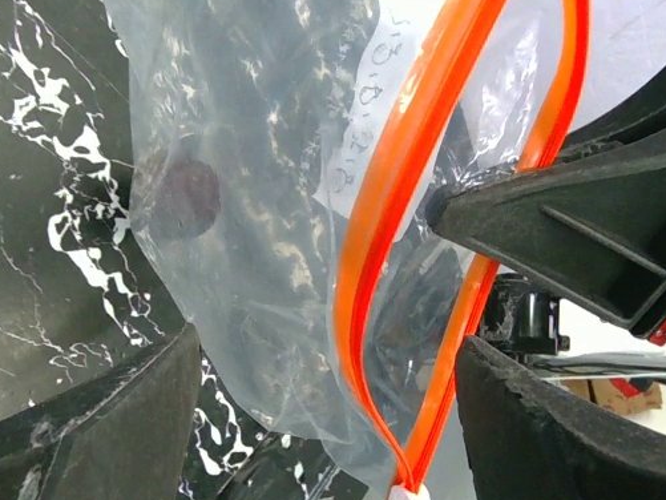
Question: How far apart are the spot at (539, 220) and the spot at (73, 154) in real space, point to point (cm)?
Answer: 25.6cm.

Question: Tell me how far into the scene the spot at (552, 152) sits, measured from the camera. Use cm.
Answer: 18.9cm.

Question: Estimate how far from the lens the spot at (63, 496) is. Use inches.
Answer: 2.9in.

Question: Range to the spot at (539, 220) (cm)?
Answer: 19.3cm.

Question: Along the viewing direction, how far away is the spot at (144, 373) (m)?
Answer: 0.107m.

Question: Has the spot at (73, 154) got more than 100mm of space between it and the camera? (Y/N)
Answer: Y.

